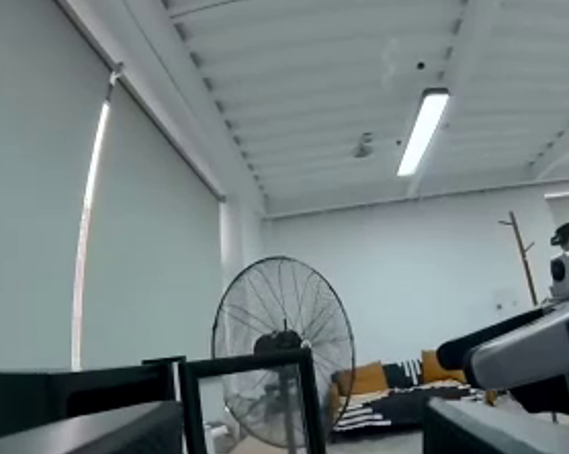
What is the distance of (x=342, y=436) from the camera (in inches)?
103.83

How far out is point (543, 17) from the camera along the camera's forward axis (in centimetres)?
165.5

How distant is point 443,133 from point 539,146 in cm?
161.9

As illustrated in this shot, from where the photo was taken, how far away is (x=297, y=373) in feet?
2.72

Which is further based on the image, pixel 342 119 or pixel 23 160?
pixel 342 119

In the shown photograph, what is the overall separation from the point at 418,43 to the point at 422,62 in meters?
0.20

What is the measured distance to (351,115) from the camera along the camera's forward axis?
9.002 ft

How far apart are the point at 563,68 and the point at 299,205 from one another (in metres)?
3.31

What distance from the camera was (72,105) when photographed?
1.26m

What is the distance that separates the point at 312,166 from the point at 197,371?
3044 mm

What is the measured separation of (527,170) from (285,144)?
141.65 inches

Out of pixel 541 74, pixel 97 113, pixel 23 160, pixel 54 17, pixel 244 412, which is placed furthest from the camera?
pixel 541 74

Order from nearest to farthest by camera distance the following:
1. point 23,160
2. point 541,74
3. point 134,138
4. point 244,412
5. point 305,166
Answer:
1. point 244,412
2. point 23,160
3. point 134,138
4. point 541,74
5. point 305,166

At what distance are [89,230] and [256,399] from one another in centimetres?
107.7

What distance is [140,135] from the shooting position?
1858 mm

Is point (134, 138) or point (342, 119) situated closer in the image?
point (134, 138)

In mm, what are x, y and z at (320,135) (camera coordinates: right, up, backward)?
(345, 902, -2991)

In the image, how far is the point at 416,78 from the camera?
2.33m

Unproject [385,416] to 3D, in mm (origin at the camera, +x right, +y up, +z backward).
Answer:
(951, -1792, -2512)

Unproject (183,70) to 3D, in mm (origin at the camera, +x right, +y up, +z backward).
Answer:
(-685, 1061, -1956)

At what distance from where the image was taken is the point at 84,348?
111.6cm

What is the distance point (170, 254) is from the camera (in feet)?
6.72
